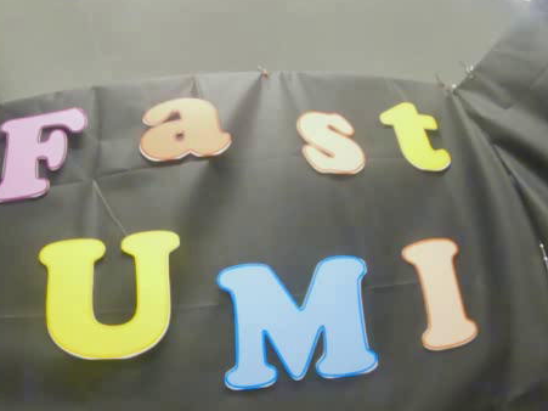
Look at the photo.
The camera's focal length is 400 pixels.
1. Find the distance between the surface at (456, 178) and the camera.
1.213 metres.
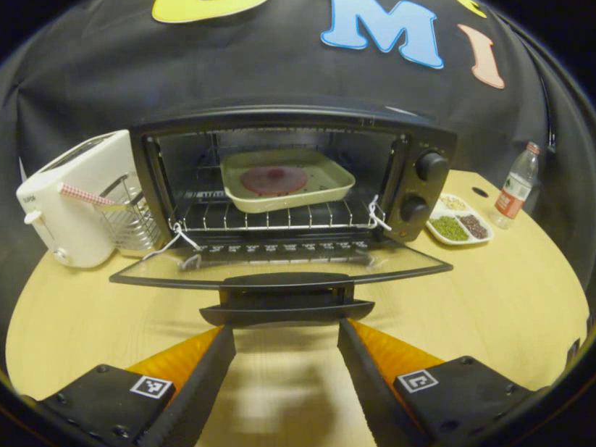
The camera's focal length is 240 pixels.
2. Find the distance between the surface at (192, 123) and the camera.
0.174 metres.
